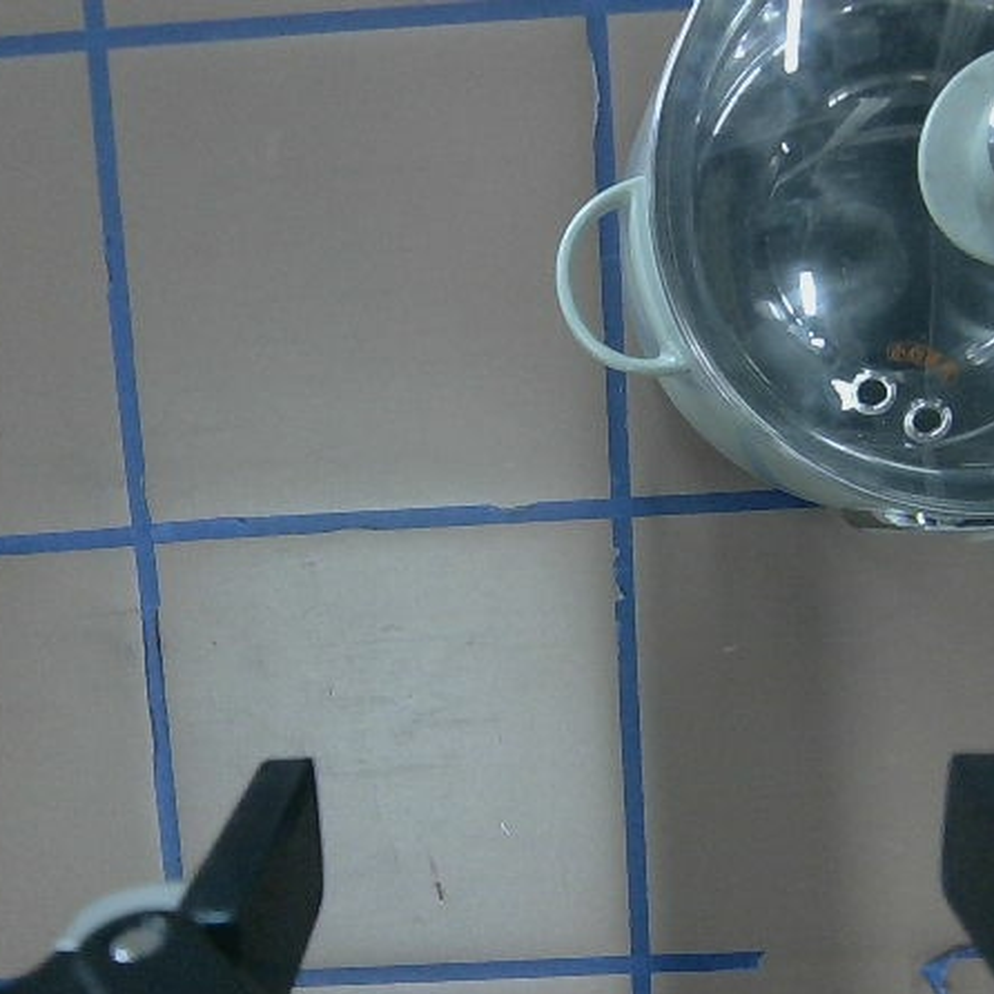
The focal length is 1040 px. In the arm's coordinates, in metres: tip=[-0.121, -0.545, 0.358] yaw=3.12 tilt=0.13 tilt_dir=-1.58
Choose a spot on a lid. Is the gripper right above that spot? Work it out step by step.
Lid: at (950, 223)
Where the gripper would land: (598, 551)
Gap right in the picture ≈ 0.112 m
Gap up in the picture ≈ 0.121 m
Picture right, in the arm's axes = (cos(yaw), sin(yaw)) = (cos(3.12), sin(3.12)) = (-1.000, 0.022)
Picture up, in the arm's axes = (-sin(yaw), cos(yaw)) = (-0.022, -1.000)
Move = gap right * picture right + gap up * picture up = 0.112 * (-1.000, 0.022) + 0.121 * (-0.022, -1.000) = (-0.115, -0.119) m
Goal = tip + move = (-0.121, -0.545) + (-0.115, -0.119) = (-0.236, -0.664) m
Length of the move = sqrt((-0.115)^2 + (-0.119)^2) = 0.165 m
Lined up (within 0.02 m)? 0.165 >= 0.02, so no
